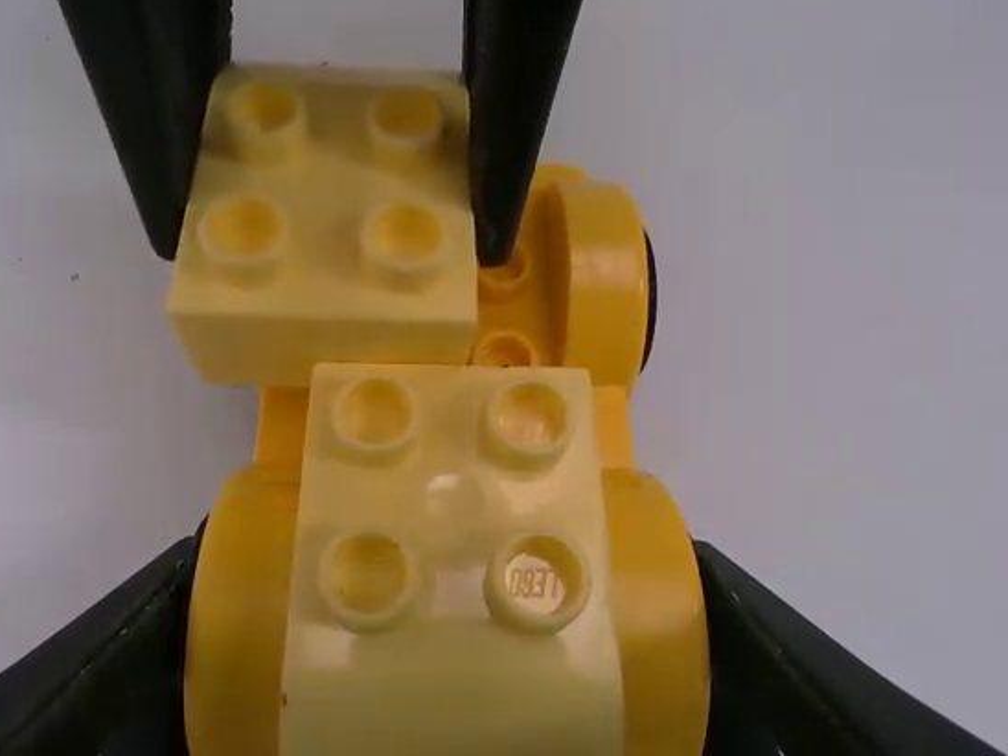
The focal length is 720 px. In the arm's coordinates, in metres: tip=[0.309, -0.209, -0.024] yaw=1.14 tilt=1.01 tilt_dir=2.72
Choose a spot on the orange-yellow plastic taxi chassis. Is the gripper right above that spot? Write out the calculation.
Orange-yellow plastic taxi chassis: pixel (254, 609)
Going straight down, the gripper lands at: (438, 582)
Offset right in the picture ≈ -0.019 m
Offset up in the picture ≈ -0.007 m
Picture right, in the arm's axes = (cos(yaw), sin(yaw)) = (cos(1.14), sin(1.14)) = (0.418, 0.909)
Picture up, in the arm's axes = (-sin(yaw), cos(yaw)) = (-0.909, 0.418)
Move = offset right × picture right + offset up × picture up = -0.019 × (0.418, 0.909) + (-0.007) × (-0.909, 0.418) = (-0.002, -0.020) m
Goal = tip + move = (0.309, -0.209) + (-0.002, -0.020) = (0.307, -0.229) m
Distance to move = √((-0.002)² + (-0.020)²) = 0.02010 m
Lined up (within 0.02 m)? 0.02010 ≥ 0.02, so no
